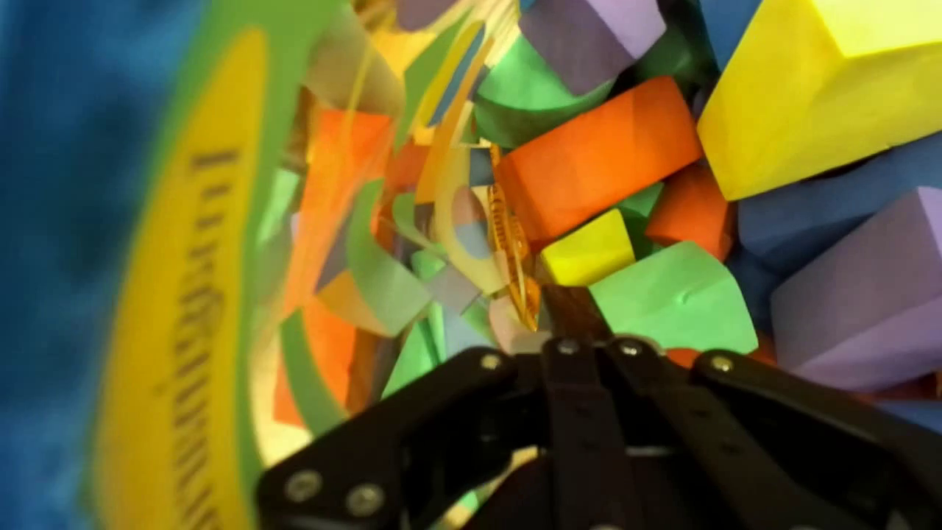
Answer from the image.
**Using pixel coordinates with the origin at the top-left corner, does the small yellow block @ x=593, y=252 have a larger x value than the purple block @ x=858, y=304?**
No.

**Does a push to the right in the image carry the orange-red block @ x=629, y=142 toward or away from the big yellow block @ x=826, y=96?**
Toward.

**Compared with panning right, does panning the camera left carry more or less chance of the big yellow block @ x=826, y=96 blocking the middle of the view?**
Less.

**If the arm was aimed at the small yellow block @ x=593, y=252 but stopped at the blue block @ x=796, y=218, on which side of its target did it miss, right or left?**
Right.

